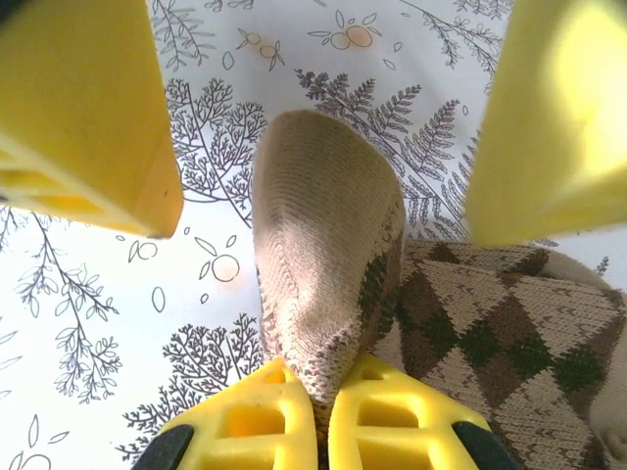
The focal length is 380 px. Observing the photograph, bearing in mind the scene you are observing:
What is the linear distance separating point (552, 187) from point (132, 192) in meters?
0.079

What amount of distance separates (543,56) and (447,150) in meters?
0.091

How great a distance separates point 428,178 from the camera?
0.495 ft

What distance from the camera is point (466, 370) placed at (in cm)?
11.6

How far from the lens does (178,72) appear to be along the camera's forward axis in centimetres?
15.1

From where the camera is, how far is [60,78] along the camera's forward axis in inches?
2.22

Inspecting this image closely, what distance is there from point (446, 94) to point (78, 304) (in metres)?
0.163

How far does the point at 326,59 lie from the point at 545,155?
12.2cm

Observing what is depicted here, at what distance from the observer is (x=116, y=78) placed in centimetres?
7.0

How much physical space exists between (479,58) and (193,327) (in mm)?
172

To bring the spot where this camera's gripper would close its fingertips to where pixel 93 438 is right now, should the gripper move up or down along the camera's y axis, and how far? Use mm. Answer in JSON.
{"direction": "down", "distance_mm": 20}

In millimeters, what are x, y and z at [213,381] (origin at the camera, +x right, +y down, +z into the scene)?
(-31, 44, 113)

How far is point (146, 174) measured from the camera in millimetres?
83

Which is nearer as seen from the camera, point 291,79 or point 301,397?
point 301,397

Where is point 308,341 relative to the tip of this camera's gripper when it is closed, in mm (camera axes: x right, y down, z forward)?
(-3, -14, -15)

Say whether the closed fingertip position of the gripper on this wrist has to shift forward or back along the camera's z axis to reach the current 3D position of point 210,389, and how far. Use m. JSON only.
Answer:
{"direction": "forward", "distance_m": 0.019}

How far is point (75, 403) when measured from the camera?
0.106 metres

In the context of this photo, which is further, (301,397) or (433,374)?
(433,374)

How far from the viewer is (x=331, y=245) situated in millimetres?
84

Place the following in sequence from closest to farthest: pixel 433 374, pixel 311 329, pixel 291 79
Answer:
pixel 311 329 < pixel 433 374 < pixel 291 79

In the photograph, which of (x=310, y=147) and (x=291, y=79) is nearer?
(x=310, y=147)

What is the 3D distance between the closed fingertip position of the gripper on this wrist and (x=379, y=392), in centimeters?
2.4

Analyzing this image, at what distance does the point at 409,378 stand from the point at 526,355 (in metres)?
0.061

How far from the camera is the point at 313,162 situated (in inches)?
3.48

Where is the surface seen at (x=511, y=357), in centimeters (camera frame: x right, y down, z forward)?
(6.1, 3.9, 11.9)

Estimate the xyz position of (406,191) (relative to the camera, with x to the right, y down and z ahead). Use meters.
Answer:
(0.034, -0.017, 0.147)

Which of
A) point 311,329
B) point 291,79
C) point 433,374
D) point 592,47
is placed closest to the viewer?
point 592,47
